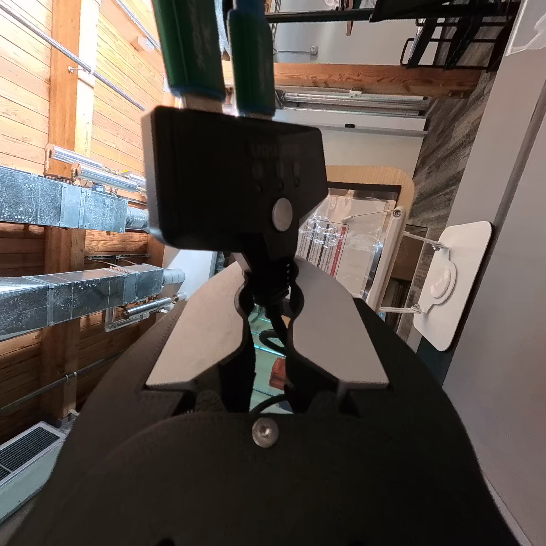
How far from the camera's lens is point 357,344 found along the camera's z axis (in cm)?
7.5

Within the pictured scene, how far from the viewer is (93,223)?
187.0 cm

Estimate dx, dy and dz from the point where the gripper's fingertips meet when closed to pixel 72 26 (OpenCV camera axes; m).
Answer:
(-1.554, -1.899, 1.630)

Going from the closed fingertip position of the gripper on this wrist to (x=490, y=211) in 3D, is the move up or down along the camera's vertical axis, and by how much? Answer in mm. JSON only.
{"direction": "up", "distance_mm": 90}

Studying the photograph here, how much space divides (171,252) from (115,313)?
1041 mm

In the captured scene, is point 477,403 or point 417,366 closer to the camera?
point 417,366

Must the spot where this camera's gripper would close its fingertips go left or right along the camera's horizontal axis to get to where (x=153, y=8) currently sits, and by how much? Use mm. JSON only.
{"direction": "left", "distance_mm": 31}

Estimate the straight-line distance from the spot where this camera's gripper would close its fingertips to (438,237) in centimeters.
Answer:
262.2

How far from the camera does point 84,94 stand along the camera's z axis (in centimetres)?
188.8

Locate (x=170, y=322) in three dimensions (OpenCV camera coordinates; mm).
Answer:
(-36, 18, 82)

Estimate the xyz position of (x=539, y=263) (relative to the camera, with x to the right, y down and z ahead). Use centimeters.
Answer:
(29.8, -1.1, 25.7)

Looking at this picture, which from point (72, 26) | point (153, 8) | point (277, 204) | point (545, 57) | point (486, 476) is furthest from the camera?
point (72, 26)

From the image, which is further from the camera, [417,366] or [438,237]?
[438,237]

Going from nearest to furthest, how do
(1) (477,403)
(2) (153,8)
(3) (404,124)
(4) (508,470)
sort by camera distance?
(2) (153,8) < (4) (508,470) < (1) (477,403) < (3) (404,124)

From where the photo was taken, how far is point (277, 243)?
4.07 inches

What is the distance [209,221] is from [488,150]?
56.6 centimetres

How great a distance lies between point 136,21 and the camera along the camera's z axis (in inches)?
82.67

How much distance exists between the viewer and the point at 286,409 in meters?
3.830

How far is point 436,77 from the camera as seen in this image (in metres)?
2.210

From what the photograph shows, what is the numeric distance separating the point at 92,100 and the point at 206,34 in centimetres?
279.6

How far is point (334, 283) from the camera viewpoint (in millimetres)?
104

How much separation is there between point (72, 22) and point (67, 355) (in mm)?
2805

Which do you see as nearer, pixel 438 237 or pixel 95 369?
pixel 438 237

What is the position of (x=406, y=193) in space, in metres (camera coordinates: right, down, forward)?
(0.213, -0.127, 0.364)

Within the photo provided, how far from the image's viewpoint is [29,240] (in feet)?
6.531

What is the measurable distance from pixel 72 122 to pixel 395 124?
3.961 m

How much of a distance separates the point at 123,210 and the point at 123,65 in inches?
65.02
